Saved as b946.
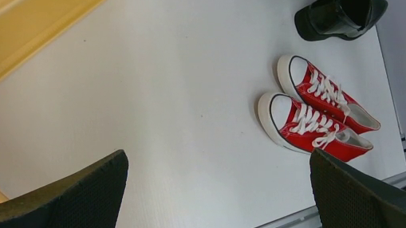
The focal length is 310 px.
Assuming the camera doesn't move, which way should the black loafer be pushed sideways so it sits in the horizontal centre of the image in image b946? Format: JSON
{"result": "left"}

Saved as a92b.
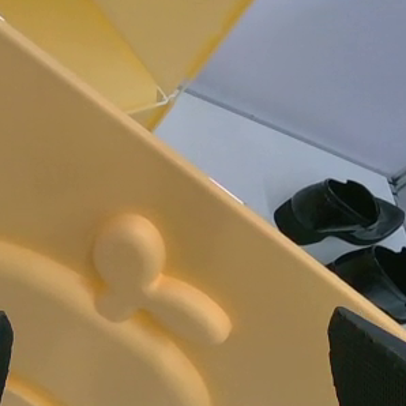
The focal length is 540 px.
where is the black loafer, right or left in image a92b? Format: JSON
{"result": "right"}

